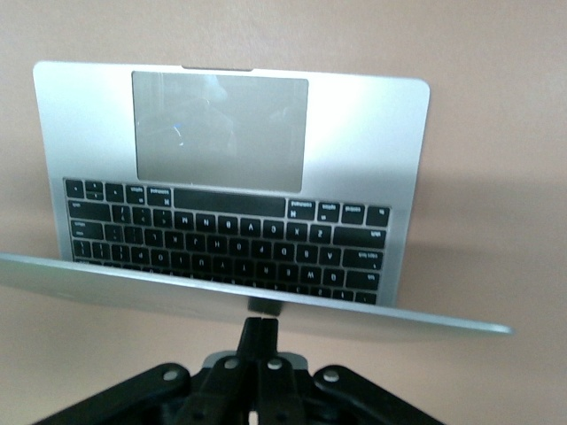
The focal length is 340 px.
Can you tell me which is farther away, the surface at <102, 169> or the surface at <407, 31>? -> surface at <102, 169>
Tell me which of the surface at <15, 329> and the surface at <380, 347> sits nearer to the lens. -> surface at <380, 347>
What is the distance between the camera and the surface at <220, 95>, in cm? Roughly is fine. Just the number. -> 26
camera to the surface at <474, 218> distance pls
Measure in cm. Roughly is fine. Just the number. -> 26
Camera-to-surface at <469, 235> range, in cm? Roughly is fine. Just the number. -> 27
